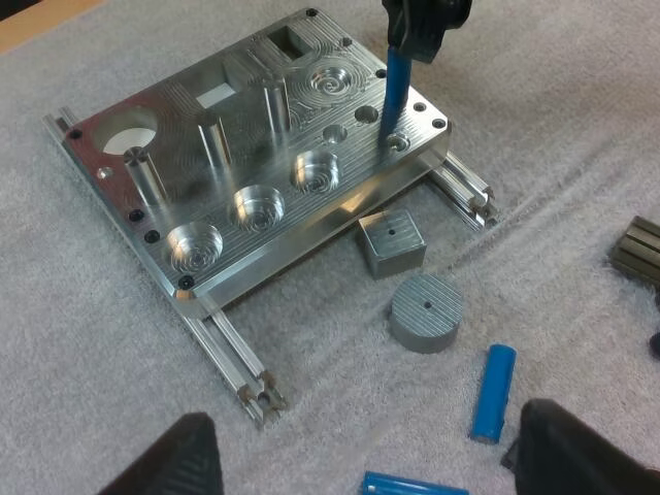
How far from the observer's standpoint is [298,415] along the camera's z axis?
422 millimetres

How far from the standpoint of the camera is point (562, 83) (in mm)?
575

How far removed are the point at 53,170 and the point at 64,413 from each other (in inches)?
8.47

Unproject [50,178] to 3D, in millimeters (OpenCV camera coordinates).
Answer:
(-245, -67, 529)

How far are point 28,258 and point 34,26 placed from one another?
10.88 inches

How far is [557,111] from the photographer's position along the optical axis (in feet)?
1.829

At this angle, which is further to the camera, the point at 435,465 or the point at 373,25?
the point at 373,25

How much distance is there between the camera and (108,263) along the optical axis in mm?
486

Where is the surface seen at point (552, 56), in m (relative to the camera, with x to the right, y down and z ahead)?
(0.196, -0.190, 0.593)

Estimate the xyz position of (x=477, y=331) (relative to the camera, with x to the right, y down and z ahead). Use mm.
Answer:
(97, 52, 451)

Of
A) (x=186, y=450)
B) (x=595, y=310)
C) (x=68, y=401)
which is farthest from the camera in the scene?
(x=595, y=310)

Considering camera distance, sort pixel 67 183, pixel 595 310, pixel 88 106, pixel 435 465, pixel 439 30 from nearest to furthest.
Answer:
pixel 439 30 < pixel 435 465 < pixel 595 310 < pixel 67 183 < pixel 88 106

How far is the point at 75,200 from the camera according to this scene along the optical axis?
1.695 feet

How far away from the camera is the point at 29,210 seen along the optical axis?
512 millimetres

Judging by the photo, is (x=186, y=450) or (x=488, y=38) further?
(x=488, y=38)

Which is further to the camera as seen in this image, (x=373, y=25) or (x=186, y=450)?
(x=373, y=25)

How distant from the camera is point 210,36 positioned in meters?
0.615

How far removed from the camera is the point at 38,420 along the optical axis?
0.424 meters

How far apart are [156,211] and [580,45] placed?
42.4cm

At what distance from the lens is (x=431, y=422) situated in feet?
1.372

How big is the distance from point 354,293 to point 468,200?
115 mm

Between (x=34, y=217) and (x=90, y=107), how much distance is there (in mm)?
120

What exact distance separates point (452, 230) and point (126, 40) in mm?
371
